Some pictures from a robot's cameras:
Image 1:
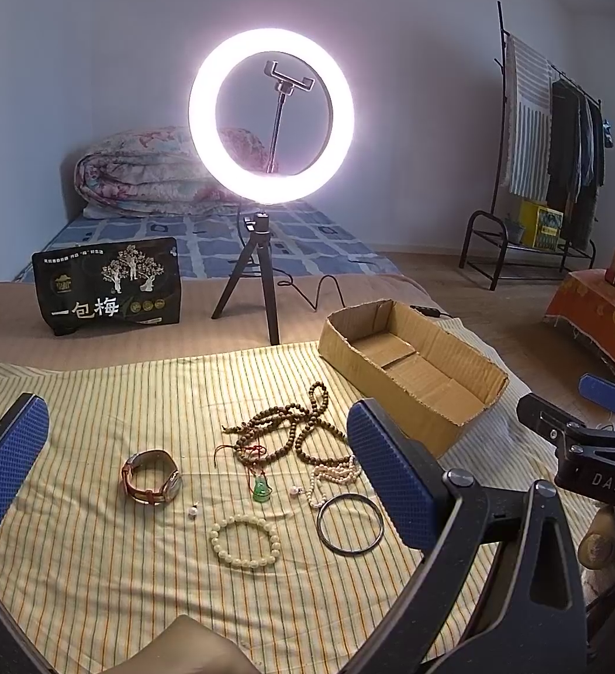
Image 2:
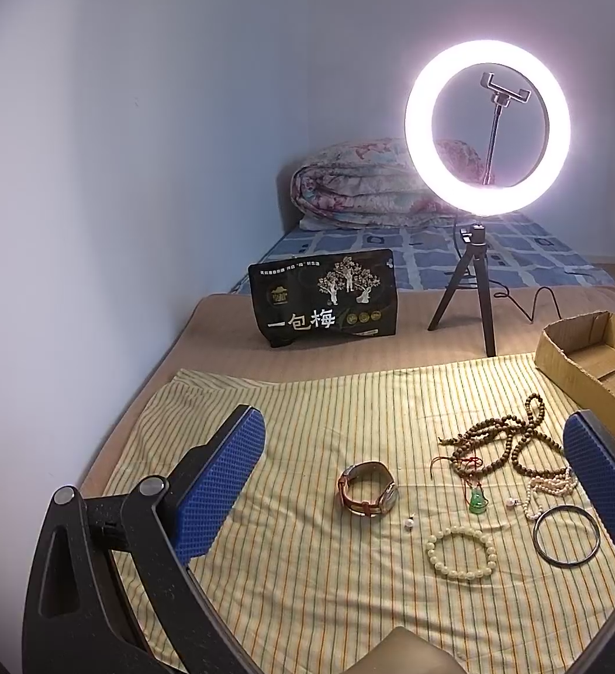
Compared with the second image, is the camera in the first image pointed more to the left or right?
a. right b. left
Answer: a
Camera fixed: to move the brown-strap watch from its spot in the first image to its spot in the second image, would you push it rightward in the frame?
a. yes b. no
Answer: a
